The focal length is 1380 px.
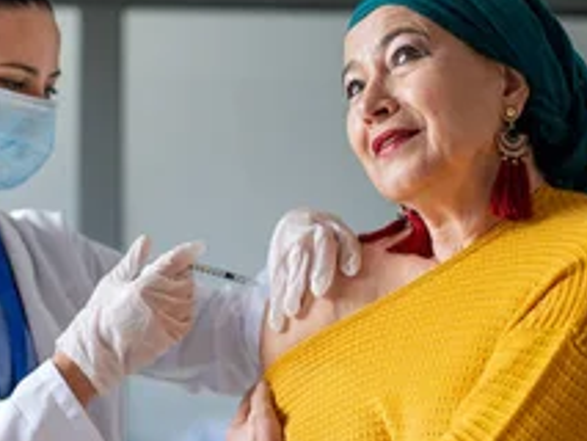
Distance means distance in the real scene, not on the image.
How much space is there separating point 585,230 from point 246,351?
1.72ft

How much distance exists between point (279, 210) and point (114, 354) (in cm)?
277

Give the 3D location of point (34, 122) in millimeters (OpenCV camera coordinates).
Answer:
(-300, -113, 1608)

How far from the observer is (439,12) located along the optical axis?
4.62 feet

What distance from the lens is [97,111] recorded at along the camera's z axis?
4103 millimetres

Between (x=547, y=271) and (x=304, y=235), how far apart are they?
0.33m

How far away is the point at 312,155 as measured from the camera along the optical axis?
4.15 metres

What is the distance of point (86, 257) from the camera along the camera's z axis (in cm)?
175

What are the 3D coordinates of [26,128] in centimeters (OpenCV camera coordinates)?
(-31, -11, 160)

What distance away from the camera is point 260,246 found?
4.15 meters

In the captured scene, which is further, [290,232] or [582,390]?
[290,232]

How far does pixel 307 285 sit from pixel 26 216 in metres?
0.43

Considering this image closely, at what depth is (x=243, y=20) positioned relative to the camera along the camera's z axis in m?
4.20

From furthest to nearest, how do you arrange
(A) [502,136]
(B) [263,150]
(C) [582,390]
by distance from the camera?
(B) [263,150] → (A) [502,136] → (C) [582,390]

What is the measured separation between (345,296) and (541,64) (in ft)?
1.08

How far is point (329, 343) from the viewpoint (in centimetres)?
144

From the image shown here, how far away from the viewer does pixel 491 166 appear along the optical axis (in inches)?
57.2

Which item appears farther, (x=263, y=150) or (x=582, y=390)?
(x=263, y=150)

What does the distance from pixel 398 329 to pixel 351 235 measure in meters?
0.18

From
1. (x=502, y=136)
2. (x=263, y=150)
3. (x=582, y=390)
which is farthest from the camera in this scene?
(x=263, y=150)

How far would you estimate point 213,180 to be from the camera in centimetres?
413

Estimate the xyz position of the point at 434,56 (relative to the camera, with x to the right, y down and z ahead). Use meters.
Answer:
(0.14, -0.17, 1.41)
